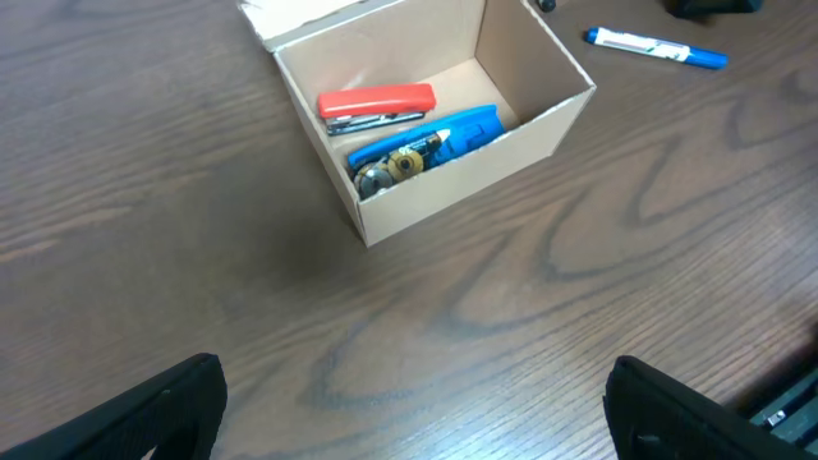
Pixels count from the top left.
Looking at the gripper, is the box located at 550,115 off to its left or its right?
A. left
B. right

B. right

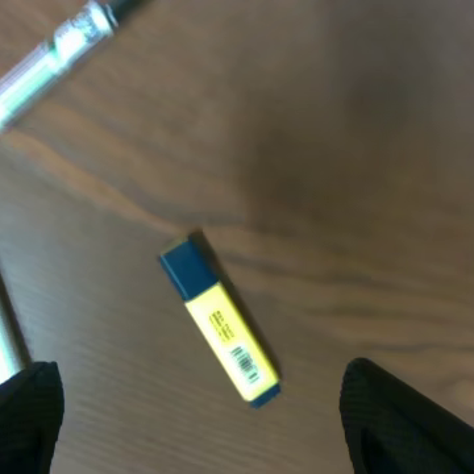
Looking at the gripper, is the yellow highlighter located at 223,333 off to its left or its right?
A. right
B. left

A. right

